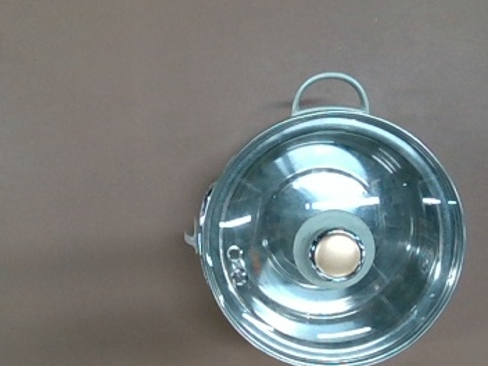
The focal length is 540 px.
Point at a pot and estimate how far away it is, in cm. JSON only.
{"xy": [326, 237], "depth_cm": 46.2}
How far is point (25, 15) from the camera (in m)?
0.608
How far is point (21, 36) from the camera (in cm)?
61.1
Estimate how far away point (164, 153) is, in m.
0.622
